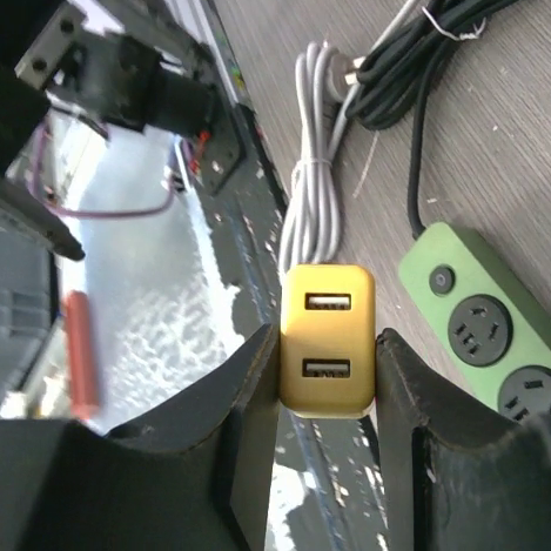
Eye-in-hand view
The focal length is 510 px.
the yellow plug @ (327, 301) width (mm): 24
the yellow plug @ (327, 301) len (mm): 40
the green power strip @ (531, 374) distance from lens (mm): 231
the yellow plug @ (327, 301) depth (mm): 136
